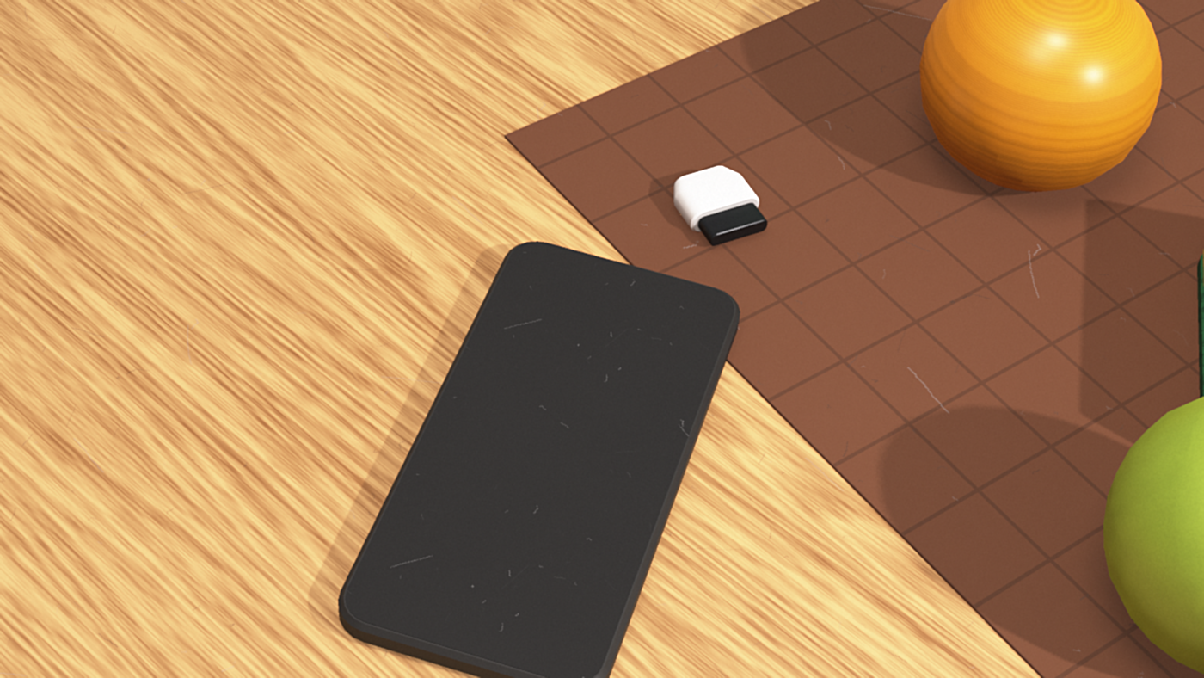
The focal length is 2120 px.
- The phone @ (543, 470) or pixel (571, 28): which one is nearer the camera?
- When the phone @ (543, 470) and pixel (571, 28) are compared by distance to the camera, the closer is the phone @ (543, 470).
- The plug @ (719, 205) to the phone @ (543, 470), how far (centimetres)?
- From the plug @ (719, 205) to the phone @ (543, 470) it is 12.6cm.
- Estimate the camera's range to the plug @ (719, 205). In centimetres, please.
- Along the camera's viewing axis, the plug @ (719, 205) is 68.9cm out.
- distance from camera to pixel (489, 409) (centimetres)?
- The camera sees pixel (489, 409) at a depth of 62.4cm.
- Tell me how far into the scene pixel (286, 156) sits, measured from the camera. In centimetres, please.
- Pixel (286, 156) appears at a camera distance of 70.6cm.
- Given 30cm, is pixel (1065, 139) nearer the camera than that?
- no
- i need the depth for pixel (721, 241)
In centimetres, please.
- From the lens, pixel (721, 241) is about 68.6cm away.
- Quick one: depth of pixel (507, 261) (centimetres)?
- From where the picture was taken, pixel (507, 261) is about 66.7cm away.
